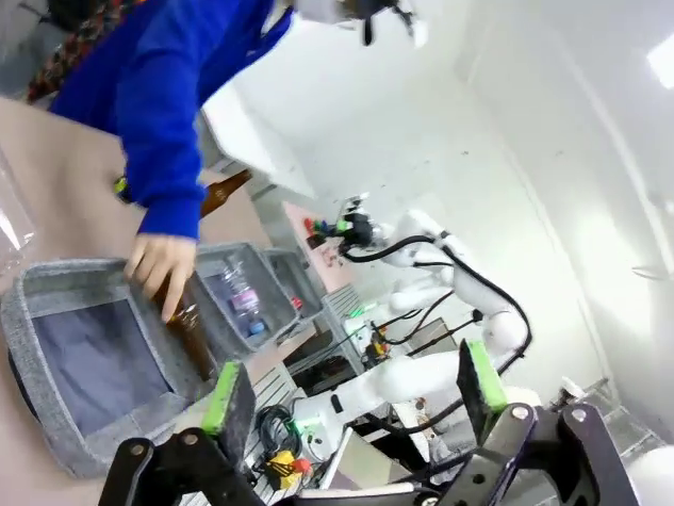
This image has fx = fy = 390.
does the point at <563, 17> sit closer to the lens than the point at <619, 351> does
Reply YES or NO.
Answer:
YES
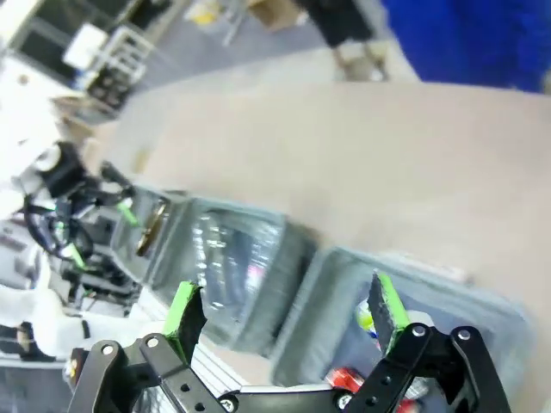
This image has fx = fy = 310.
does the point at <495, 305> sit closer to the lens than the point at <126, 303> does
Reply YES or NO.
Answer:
YES
